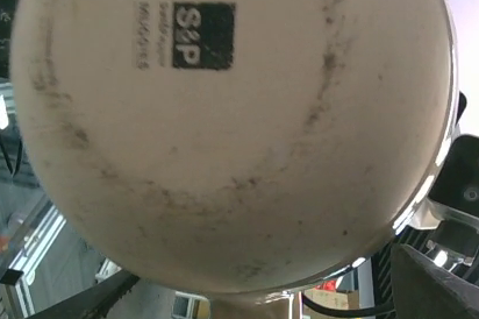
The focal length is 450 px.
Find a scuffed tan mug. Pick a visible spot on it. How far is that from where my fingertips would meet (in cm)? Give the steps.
Where the fingertips would meet: at (281, 254), depth ≈ 14.9 cm
Scuffed tan mug: at (234, 83), depth ≈ 7.5 cm
Forward = object depth − fingertip depth = 7.5 − 14.9 = -7.4 cm
Right of the fingertips ≈ -0.7 cm
Down from the fingertips ≈ -3.7 cm
Straight-line distance = √(forward² + right² + down²) = √((-7.4)² + (-0.7)² + (-3.7)²) = 8.3 cm
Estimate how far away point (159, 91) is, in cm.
7.6
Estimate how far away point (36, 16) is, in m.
0.076
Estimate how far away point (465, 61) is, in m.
0.726
